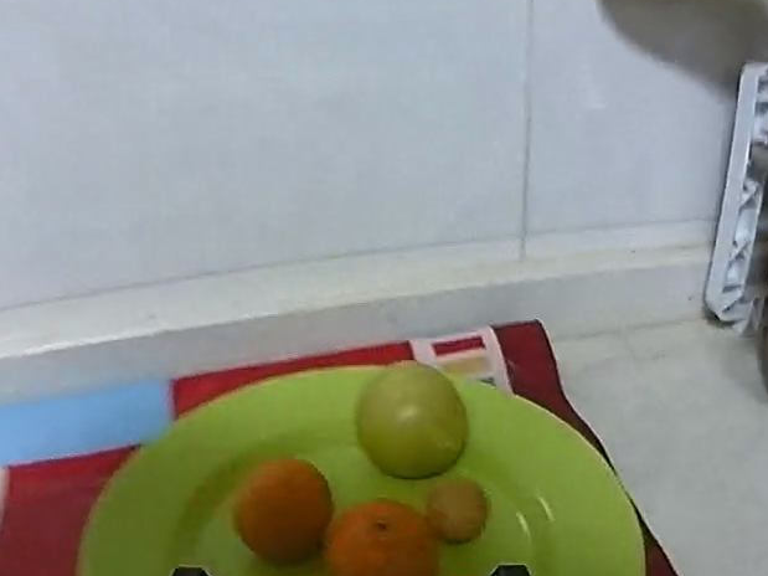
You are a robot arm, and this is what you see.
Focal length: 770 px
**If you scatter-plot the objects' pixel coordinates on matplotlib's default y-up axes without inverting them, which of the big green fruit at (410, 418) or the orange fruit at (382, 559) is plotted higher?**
The orange fruit.

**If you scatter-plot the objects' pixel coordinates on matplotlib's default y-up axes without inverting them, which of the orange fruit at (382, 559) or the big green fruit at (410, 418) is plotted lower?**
The big green fruit.

